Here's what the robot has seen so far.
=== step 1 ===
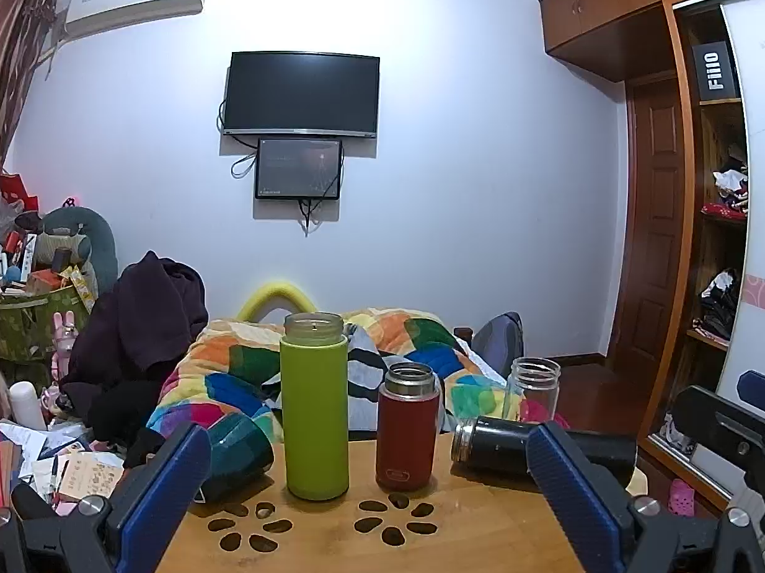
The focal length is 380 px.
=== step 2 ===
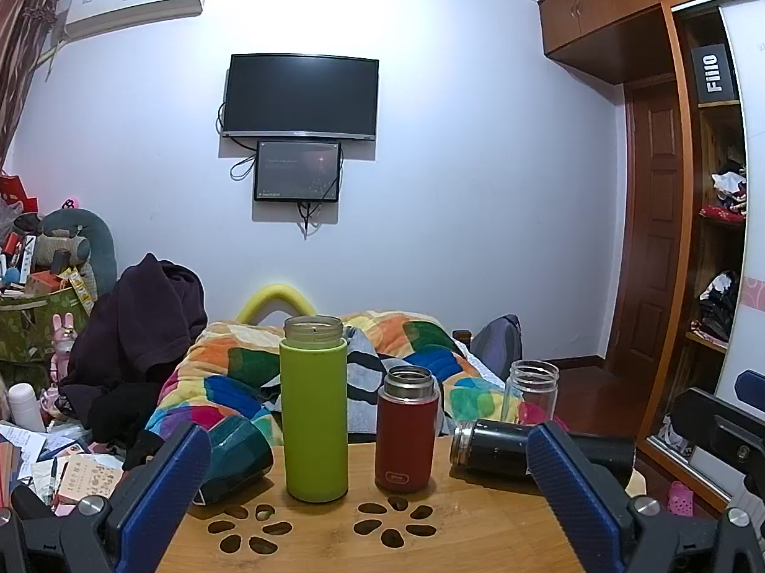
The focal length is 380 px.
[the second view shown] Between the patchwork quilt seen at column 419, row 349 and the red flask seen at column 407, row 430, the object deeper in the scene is the patchwork quilt.
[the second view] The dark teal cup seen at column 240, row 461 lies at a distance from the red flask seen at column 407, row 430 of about 166 mm.
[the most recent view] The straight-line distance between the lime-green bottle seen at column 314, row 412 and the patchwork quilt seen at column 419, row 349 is 741 mm.
